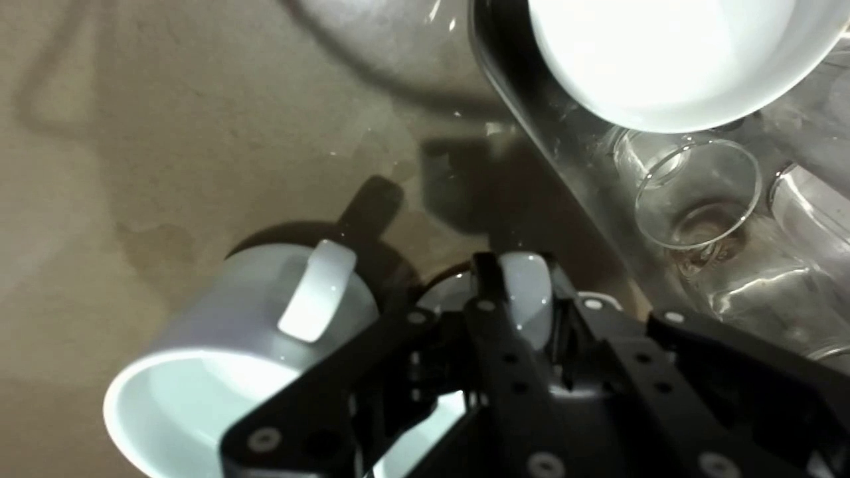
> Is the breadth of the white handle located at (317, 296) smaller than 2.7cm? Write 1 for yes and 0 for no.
1
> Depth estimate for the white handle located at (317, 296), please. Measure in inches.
6.2in
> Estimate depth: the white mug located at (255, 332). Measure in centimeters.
15.6cm
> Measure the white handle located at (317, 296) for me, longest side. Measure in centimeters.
3.5cm
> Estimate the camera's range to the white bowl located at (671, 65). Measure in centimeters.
27.5cm
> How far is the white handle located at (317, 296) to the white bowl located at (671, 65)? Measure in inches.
9.4in
